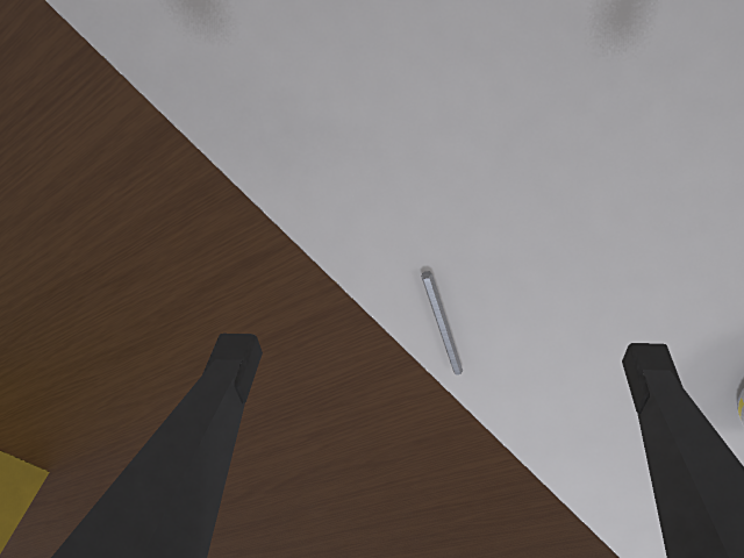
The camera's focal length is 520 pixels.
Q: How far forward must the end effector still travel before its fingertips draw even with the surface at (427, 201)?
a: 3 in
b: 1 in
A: a
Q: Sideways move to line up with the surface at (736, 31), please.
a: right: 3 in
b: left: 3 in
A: a
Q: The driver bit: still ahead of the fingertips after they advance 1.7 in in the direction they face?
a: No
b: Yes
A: b
